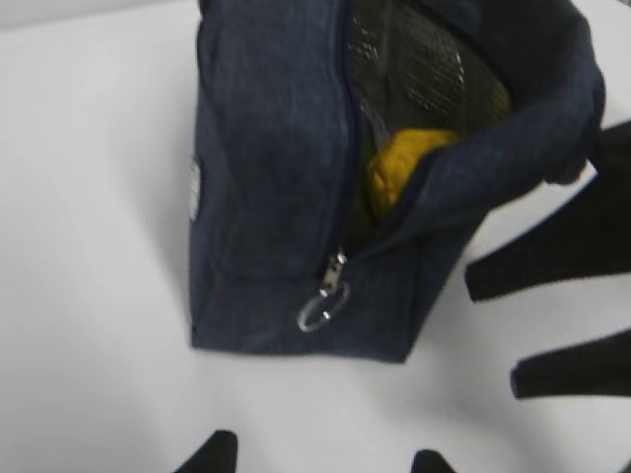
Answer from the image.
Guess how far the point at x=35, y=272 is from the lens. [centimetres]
27.3cm
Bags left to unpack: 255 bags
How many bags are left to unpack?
255 bags
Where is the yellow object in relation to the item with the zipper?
The yellow object is inside the open dark blue bag.
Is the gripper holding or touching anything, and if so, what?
The black gripper fingers do not appear to be holding anything, though one at the right edge may be touching the dark blue bag.
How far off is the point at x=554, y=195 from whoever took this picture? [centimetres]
34.0cm
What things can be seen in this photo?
A dark blue zippered bag with a metal ring on its zipper pull, a yellow object, a white surface and black gripper fingers are in view.
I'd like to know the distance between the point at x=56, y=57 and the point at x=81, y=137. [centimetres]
9.1cm
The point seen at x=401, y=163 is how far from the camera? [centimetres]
20.9cm
